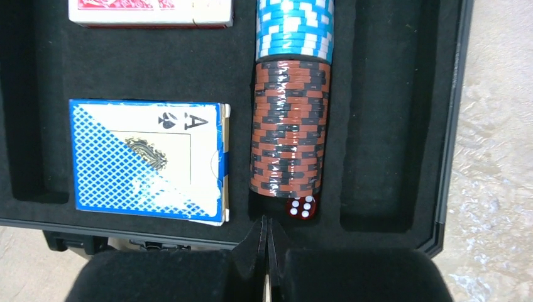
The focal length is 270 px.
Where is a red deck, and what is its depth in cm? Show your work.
Position in the image: (151, 12)
Edge pixels: (68, 13), (232, 13)
Span in pixels = 232 - 68 = 164 px
Real span ≈ 9.1 cm
Depth = focal length · real span / span in pixels = 270 · 9.1 / 164 = 15.0 cm
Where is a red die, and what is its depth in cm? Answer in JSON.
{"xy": [302, 208], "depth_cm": 15.7}
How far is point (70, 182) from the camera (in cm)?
16.6
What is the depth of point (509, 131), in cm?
18.5
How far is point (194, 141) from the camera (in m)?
0.146
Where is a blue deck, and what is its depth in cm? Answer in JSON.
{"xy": [148, 160], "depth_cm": 15.0}
